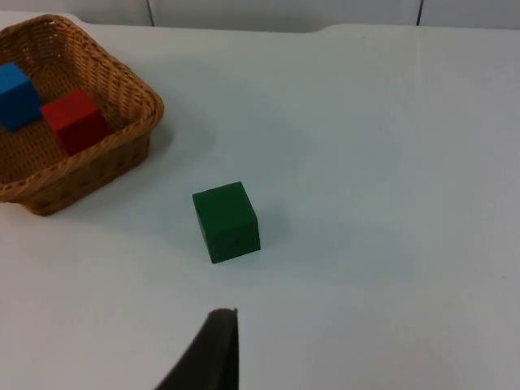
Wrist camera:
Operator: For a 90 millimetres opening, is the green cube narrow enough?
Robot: Yes.
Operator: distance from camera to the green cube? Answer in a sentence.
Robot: The depth at the green cube is 435 millimetres.
